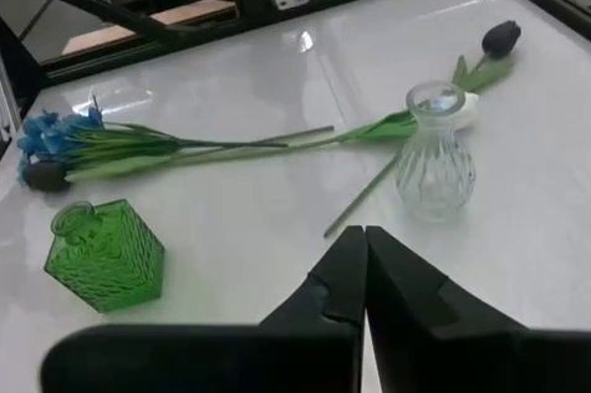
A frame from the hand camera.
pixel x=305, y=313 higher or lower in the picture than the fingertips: lower
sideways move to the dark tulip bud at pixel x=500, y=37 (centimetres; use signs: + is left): -18
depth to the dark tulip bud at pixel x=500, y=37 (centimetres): 45
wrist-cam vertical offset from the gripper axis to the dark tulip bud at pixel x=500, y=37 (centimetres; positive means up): 4
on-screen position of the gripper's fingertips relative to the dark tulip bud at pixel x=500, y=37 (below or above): below
